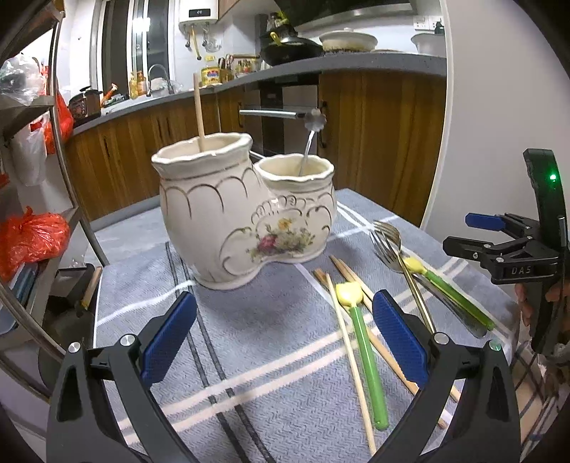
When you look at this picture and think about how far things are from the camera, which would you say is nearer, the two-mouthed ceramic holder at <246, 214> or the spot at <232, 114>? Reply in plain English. The two-mouthed ceramic holder at <246, 214>, by the look of it.
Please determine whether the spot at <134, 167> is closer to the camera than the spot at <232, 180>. no
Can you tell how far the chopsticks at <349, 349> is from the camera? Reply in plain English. The depth is 14.8 centimetres.
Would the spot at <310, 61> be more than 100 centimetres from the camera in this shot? no
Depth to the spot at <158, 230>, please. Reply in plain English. Depth: 121.2 centimetres.
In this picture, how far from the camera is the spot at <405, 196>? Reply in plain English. I'd say 45.8 centimetres.
